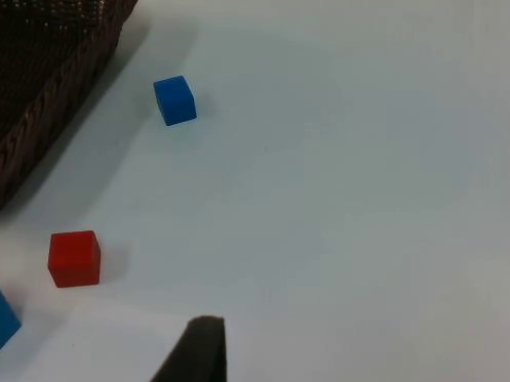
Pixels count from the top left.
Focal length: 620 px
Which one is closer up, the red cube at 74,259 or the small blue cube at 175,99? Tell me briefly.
The red cube.
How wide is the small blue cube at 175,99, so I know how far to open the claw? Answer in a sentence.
I'd say 1.2 inches.
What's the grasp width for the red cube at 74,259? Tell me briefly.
The red cube at 74,259: about 1.4 inches.
